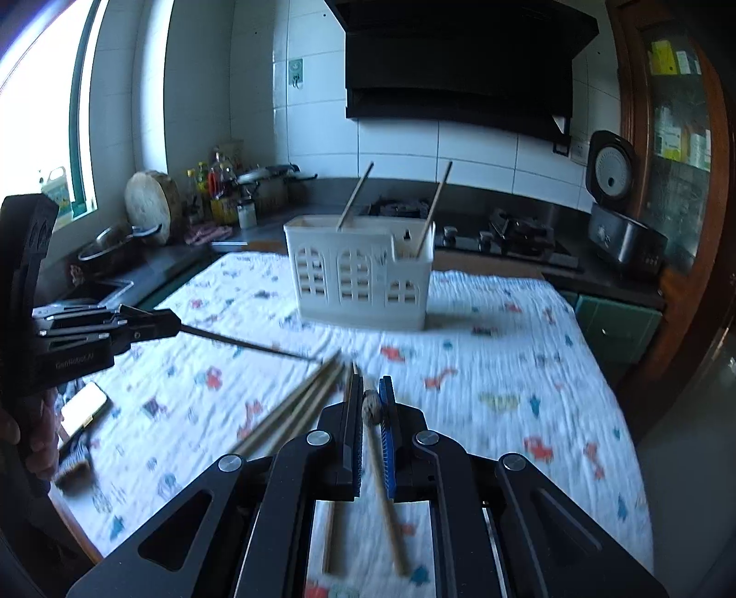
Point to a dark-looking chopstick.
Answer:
(244, 344)

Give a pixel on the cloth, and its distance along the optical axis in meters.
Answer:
(505, 368), 0.332 meters

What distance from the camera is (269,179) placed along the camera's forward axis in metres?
1.002

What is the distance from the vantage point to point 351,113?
0.917m

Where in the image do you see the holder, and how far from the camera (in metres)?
(360, 282), 0.367 metres

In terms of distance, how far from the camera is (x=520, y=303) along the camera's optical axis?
0.464 meters

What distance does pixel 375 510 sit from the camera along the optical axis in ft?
0.629

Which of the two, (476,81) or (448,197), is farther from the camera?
(448,197)

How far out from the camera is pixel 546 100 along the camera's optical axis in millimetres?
677

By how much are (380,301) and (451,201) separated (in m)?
0.884

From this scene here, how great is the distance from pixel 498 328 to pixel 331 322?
0.255 meters

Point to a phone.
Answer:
[83,407]

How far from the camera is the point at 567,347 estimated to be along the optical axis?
0.358 m

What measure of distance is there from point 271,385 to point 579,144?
1369mm

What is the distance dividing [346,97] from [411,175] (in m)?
0.447

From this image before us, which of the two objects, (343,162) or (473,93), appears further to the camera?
(343,162)

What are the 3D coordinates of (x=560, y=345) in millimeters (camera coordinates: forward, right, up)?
(364, 300, -50)

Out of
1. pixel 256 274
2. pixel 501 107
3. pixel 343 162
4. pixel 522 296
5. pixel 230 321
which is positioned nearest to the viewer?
pixel 230 321

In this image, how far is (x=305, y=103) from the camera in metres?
0.969

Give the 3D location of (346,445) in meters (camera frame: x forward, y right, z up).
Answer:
(0.073, -0.006, -0.037)

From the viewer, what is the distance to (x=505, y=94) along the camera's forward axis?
71.5 cm
